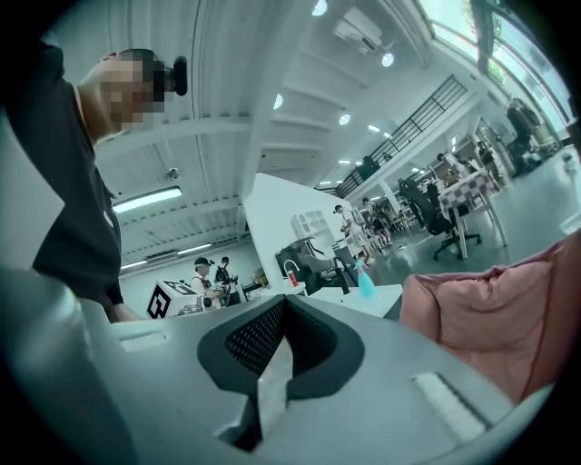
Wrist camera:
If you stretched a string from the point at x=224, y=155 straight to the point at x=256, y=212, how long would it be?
1.31 meters
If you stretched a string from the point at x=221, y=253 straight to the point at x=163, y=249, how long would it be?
1.95 meters
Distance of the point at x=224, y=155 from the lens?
1.83 meters
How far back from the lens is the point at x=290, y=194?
3.98 meters
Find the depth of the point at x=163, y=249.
3.40 meters
